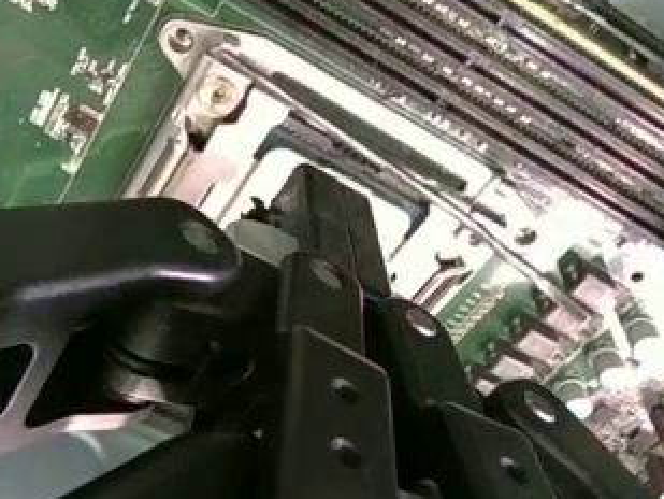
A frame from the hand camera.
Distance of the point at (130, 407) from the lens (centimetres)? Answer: 10.7 centimetres
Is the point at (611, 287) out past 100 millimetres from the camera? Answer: yep
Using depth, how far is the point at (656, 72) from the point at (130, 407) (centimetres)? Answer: 12.1 centimetres
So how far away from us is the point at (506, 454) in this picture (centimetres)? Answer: 9.6 centimetres
